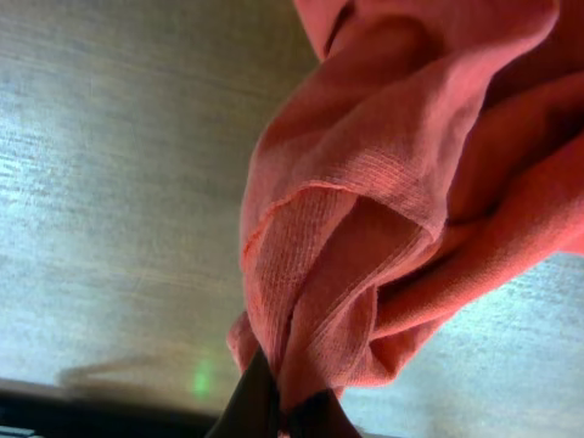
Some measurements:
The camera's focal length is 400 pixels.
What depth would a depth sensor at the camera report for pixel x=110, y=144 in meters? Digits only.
0.16

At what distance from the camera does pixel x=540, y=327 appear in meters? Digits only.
0.23

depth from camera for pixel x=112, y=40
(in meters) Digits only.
0.14

